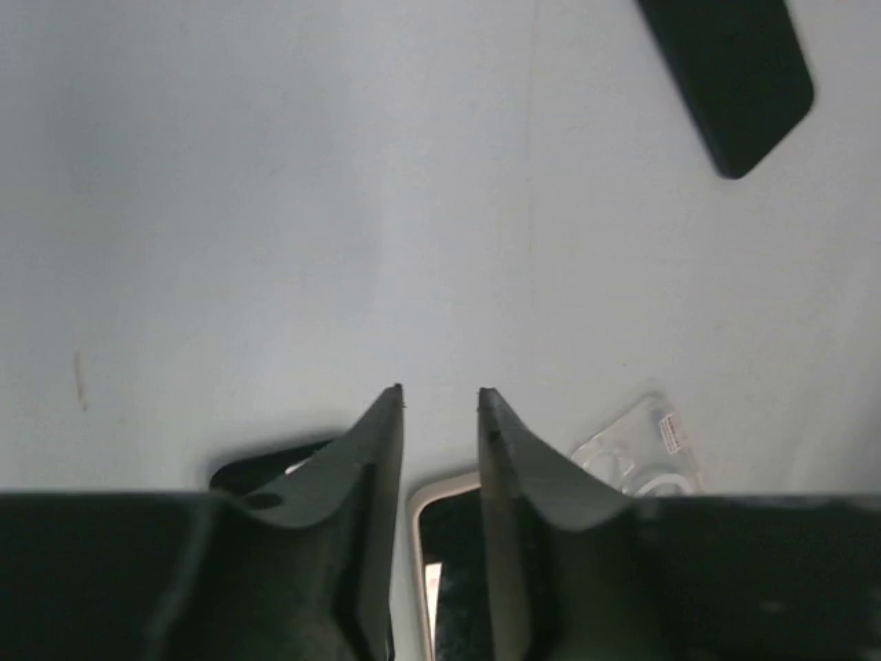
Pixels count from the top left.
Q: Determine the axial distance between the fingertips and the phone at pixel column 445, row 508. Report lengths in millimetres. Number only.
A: 27
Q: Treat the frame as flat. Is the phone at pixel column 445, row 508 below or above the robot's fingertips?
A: below
